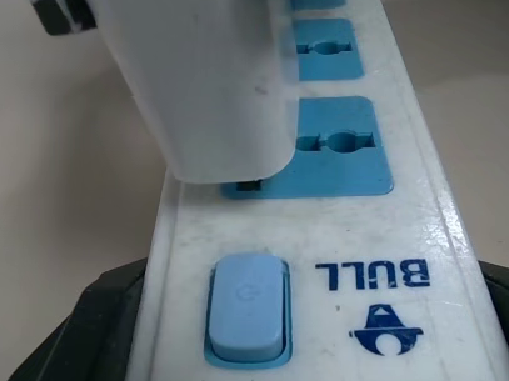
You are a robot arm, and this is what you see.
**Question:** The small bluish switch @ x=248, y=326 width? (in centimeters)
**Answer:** 1.1

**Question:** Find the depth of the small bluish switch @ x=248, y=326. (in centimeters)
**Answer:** 7.1

